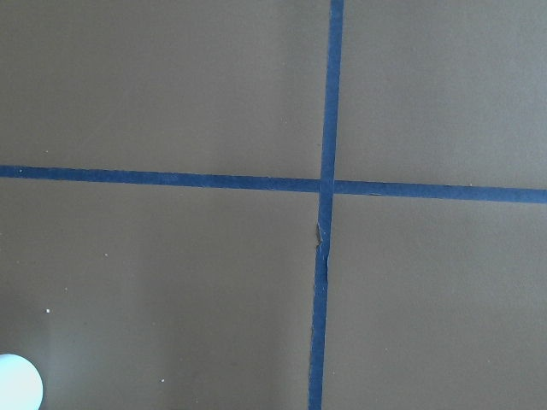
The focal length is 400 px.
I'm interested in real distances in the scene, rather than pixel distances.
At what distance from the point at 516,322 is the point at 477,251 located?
0.190ft

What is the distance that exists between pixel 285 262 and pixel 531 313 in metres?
0.182

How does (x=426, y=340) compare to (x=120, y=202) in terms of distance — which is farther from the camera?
(x=120, y=202)

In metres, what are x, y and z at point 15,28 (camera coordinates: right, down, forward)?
(-0.212, -0.144, 0.322)

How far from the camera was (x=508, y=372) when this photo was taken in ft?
0.936

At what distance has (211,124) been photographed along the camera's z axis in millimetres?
307

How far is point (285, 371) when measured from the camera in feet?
0.978

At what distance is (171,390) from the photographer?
0.305 metres

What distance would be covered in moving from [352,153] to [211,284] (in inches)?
5.77

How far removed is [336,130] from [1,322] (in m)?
0.308

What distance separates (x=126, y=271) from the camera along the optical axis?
310mm

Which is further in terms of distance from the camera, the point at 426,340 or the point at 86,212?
the point at 86,212

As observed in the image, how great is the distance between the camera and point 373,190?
11.65 inches

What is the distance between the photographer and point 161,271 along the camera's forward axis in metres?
0.308

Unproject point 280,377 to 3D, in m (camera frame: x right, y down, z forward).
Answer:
(0.005, 0.131, 0.298)

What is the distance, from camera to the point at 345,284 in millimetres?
296

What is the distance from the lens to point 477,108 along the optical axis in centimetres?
29.1

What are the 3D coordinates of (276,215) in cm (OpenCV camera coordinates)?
(0.1, 0.9, 30.1)

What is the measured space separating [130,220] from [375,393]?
0.228 m

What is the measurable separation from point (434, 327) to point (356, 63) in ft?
0.672
